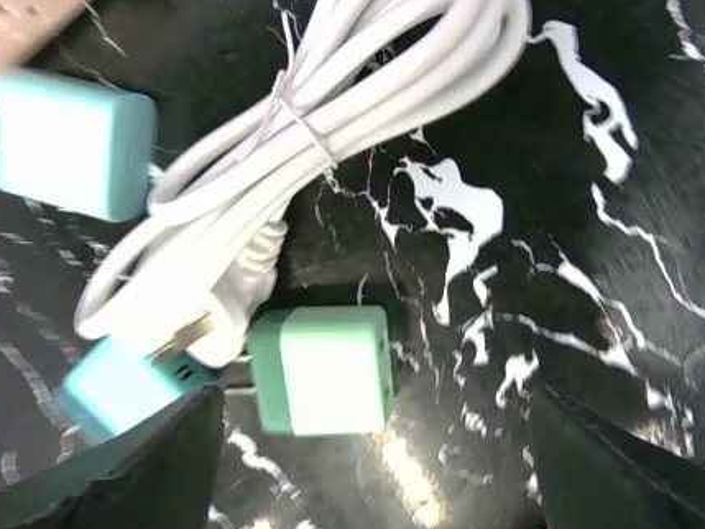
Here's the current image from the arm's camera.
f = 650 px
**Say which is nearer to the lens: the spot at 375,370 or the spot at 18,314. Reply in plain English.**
The nearer one is the spot at 375,370.

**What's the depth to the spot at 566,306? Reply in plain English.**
Depth: 217 millimeters.

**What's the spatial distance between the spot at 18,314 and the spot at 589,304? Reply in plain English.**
About 224 millimeters apart.

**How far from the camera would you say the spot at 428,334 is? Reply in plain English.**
Roughly 230 millimeters from the viewpoint.

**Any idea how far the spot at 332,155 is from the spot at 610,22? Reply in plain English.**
approx 92 millimeters

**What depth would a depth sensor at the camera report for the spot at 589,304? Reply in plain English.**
Close to 215 millimeters.

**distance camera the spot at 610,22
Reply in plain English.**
I'd say 193 millimeters.

